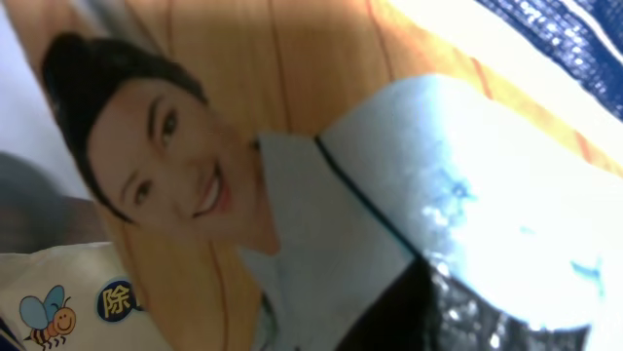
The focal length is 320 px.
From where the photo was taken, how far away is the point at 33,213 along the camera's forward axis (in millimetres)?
280

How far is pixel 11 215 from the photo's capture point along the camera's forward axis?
281 mm

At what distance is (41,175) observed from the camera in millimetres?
288

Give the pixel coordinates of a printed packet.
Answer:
(292, 194)
